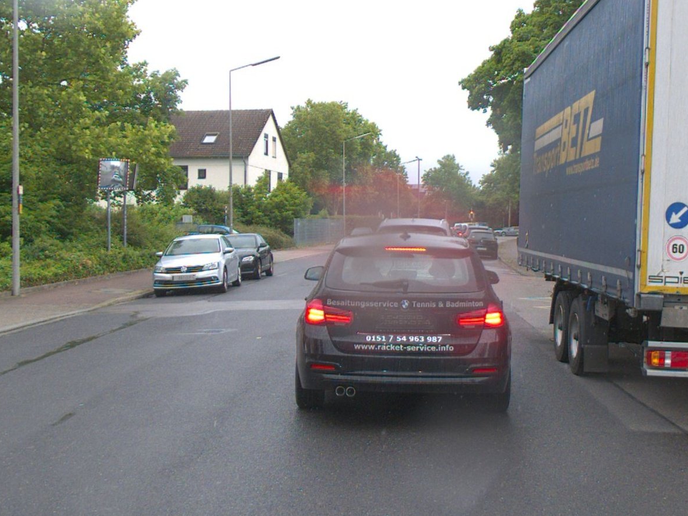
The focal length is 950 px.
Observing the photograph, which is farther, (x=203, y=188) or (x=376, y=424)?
(x=203, y=188)

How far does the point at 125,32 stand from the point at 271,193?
45.2 meters

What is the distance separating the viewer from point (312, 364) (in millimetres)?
7096

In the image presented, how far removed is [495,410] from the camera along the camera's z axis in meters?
7.04

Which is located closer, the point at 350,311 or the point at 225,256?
the point at 350,311

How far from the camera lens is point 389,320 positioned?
705cm

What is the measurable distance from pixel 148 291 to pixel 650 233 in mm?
18100

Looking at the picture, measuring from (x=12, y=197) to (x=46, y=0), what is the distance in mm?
6399

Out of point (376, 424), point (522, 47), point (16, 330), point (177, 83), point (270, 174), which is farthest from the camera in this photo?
point (270, 174)

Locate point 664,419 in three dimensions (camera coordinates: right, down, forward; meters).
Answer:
(2.55, 1.23, 7.47)

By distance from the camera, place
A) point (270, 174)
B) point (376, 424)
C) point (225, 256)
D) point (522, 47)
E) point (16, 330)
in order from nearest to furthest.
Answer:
1. point (376, 424)
2. point (16, 330)
3. point (225, 256)
4. point (522, 47)
5. point (270, 174)

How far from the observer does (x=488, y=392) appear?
7.00 metres

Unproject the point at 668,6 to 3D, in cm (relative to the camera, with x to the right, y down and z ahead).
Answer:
(247, -182, 705)

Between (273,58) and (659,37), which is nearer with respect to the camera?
(659,37)

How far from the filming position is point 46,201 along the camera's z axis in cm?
2895

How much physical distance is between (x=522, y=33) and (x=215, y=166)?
36.4 m

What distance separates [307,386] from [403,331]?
0.81m

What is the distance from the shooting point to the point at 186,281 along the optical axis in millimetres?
23052

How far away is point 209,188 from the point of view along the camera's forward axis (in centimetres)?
6204

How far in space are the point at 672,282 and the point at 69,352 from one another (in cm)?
791

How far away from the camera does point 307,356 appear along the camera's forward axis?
7.03 m

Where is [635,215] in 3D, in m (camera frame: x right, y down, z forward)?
(2.25, -0.31, 7.21)

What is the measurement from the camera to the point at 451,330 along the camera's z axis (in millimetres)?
7035
